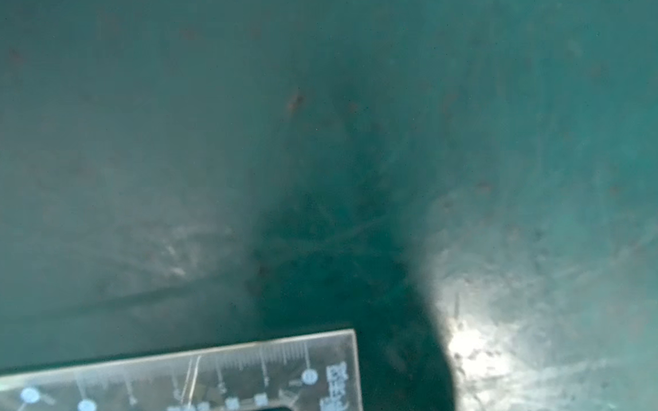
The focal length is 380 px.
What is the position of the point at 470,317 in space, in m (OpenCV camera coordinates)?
(0.034, 0.025, 0.087)

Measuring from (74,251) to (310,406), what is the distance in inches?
2.37

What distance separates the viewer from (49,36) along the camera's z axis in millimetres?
75

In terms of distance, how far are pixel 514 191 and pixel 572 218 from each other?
0.051 feet

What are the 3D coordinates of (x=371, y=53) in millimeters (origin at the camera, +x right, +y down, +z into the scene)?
(9, -27, 74)

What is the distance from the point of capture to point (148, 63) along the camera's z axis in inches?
2.97

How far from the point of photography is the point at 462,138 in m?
0.078

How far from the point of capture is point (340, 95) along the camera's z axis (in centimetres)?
7.6

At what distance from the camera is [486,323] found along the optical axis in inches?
3.43

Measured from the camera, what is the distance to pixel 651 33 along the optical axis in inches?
2.87

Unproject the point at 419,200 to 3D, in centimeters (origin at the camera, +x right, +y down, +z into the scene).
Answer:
(2.0, -0.1, 8.1)

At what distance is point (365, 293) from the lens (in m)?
0.085

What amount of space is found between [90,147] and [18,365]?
0.050 meters

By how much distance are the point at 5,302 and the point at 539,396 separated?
4.89 inches

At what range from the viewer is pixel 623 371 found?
0.296ft

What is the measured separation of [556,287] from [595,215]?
0.70 inches

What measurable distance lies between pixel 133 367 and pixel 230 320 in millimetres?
24

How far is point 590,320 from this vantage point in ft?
0.285
